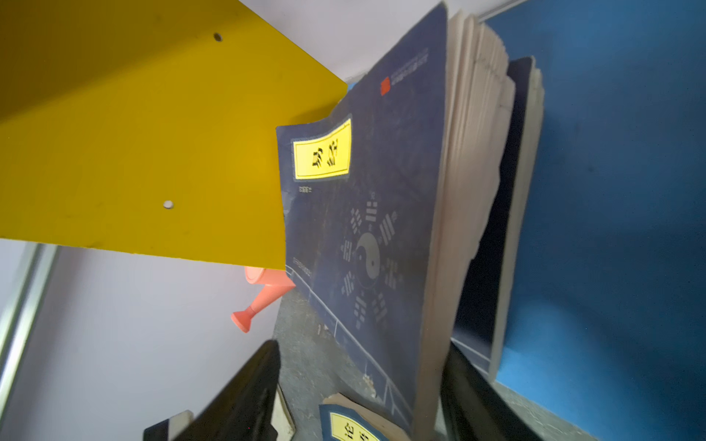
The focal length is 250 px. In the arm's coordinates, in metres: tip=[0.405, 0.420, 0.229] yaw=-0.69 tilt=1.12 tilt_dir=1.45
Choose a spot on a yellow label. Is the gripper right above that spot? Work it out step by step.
Yellow label: pixel (322, 155)
Where the gripper would land: (372, 351)
Error right in the picture ≈ -0.042 m
Error up in the picture ≈ 0.111 m
Picture right, in the arm's axes = (cos(yaw), sin(yaw)) = (cos(-0.69), sin(-0.69)) = (0.771, -0.637)
Picture up, in the arm's axes = (-sin(yaw), cos(yaw)) = (0.637, 0.771)
Move = error right × picture right + error up × picture up = -0.042 × (0.771, -0.637) + 0.111 × (0.637, 0.771) = (0.038, 0.112) m
Target = tip + move = (0.405, 0.420) + (0.038, 0.112) = (0.443, 0.532) m
Distance to move = √(0.038² + 0.112²) = 0.118 m
Lined up (within 0.02 m)? 0.118 ≥ 0.02, so no
